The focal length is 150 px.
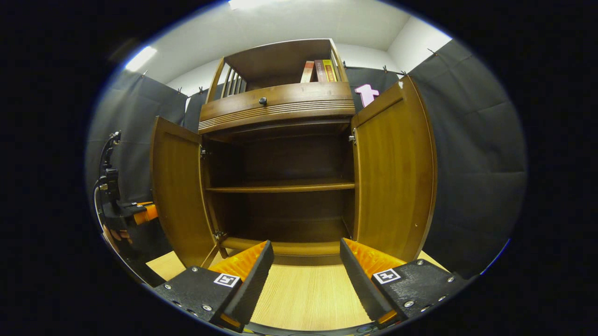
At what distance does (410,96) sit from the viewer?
150mm

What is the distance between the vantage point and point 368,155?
35.2cm

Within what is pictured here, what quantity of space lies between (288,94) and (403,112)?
1.305 ft

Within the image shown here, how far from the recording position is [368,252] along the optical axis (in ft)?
0.351

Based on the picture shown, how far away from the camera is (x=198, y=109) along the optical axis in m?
1.072

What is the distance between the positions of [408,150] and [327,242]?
540 millimetres

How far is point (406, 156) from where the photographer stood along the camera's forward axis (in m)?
0.196

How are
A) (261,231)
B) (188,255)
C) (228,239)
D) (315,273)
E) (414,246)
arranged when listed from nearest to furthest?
1. (414,246)
2. (188,255)
3. (315,273)
4. (228,239)
5. (261,231)

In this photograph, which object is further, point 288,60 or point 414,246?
point 288,60

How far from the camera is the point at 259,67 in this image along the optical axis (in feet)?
2.418

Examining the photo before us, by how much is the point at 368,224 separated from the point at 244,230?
655mm

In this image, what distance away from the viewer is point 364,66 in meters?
0.973

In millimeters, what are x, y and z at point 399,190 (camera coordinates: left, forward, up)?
(-176, 223, -37)

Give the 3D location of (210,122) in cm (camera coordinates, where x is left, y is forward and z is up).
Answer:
(35.3, 48.7, 22.2)

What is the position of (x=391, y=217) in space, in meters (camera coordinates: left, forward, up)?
(-0.180, 0.244, -0.102)

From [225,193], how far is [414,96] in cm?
80.7

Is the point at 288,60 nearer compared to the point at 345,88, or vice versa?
the point at 345,88

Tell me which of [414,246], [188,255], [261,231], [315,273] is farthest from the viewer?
[261,231]

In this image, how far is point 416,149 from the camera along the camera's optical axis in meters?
0.168

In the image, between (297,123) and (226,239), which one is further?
(226,239)

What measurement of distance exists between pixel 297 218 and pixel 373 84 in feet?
4.301

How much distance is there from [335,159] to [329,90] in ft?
1.633

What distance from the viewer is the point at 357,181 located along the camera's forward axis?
442 mm
